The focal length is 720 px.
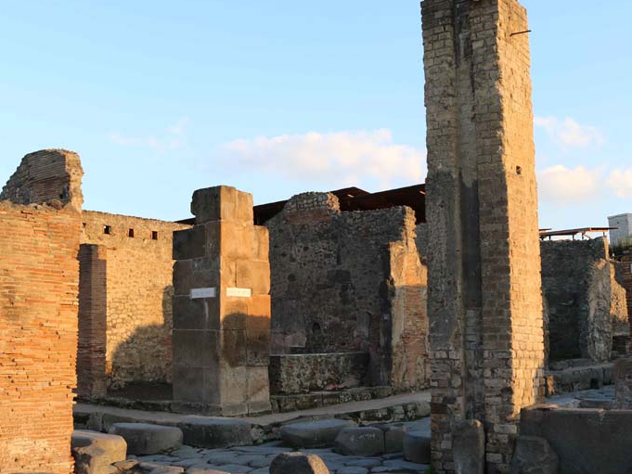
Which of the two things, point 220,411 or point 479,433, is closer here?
point 479,433

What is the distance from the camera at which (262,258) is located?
38.2ft

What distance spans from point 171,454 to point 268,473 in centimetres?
160

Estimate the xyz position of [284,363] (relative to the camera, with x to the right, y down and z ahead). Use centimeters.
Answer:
(-55, 218, 1242)

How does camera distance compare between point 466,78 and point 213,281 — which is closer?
point 466,78

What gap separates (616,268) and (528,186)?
1608 cm

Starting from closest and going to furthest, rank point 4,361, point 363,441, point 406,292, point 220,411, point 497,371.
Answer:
point 4,361
point 497,371
point 363,441
point 220,411
point 406,292

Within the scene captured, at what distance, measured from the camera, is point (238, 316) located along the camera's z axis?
11.1 metres

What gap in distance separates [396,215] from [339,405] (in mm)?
5155

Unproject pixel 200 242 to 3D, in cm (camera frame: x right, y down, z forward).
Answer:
(-179, 9, 1115)

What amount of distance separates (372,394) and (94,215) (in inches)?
318

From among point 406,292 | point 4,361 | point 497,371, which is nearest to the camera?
point 4,361

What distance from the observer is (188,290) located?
36.8ft

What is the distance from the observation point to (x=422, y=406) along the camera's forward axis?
12.4 metres

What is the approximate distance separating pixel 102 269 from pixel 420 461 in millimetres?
7828

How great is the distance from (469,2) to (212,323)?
5.82m

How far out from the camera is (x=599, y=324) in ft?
65.6

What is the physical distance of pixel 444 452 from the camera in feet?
25.0

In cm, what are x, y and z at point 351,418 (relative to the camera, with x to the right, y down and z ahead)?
(54, 281, 1116)

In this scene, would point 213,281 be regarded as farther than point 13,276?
Yes

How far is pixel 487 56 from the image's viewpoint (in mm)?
7851

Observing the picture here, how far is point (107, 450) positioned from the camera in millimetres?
7378

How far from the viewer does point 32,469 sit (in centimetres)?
634
